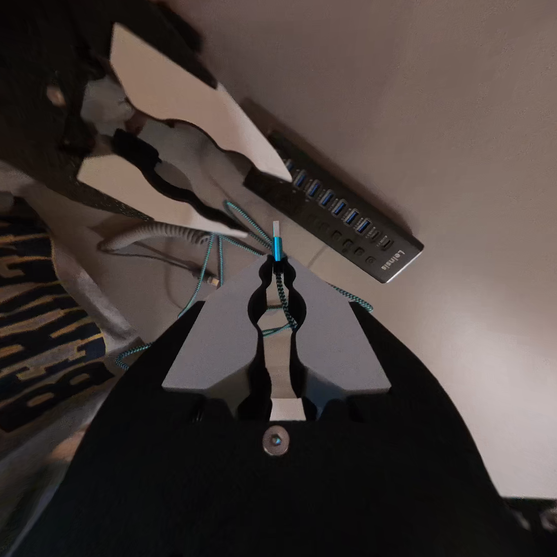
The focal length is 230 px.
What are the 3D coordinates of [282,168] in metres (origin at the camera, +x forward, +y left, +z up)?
(0.147, -0.003, 0.069)

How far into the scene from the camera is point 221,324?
0.085 metres

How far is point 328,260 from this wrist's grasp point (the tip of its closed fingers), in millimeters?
114

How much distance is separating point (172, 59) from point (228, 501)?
150 mm

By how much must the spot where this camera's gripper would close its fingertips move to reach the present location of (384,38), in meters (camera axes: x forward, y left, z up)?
(0.009, -0.074, 0.153)

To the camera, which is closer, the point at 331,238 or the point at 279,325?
the point at 331,238

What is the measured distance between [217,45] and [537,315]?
0.394 meters

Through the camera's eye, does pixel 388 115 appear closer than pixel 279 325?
Yes

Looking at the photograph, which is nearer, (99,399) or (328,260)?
(328,260)

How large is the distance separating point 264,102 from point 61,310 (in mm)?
359

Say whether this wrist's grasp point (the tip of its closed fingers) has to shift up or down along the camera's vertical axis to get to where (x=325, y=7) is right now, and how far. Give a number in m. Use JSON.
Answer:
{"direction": "up", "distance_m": 0.171}

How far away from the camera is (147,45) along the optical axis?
95 mm

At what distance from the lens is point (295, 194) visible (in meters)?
0.202

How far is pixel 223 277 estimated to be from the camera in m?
0.285

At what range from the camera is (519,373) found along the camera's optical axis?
289 millimetres

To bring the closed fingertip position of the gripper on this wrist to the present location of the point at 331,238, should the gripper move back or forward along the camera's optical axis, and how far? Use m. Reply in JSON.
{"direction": "forward", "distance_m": 0.063}

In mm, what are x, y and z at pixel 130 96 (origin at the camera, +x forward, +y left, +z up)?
(105, 66, 82)

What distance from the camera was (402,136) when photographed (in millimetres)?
189

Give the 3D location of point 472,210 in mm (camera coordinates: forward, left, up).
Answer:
(208, -173, 61)

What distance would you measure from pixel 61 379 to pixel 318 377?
1.299ft

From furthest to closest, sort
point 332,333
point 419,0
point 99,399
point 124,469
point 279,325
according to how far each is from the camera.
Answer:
point 99,399 → point 279,325 → point 419,0 → point 332,333 → point 124,469

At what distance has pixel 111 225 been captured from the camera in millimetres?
271

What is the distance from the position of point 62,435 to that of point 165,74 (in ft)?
1.352

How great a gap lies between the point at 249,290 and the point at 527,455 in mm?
551

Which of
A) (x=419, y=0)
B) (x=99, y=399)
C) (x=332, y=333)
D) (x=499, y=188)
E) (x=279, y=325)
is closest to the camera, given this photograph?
(x=332, y=333)

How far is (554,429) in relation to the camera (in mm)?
328

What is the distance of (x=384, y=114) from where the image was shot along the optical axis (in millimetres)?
184
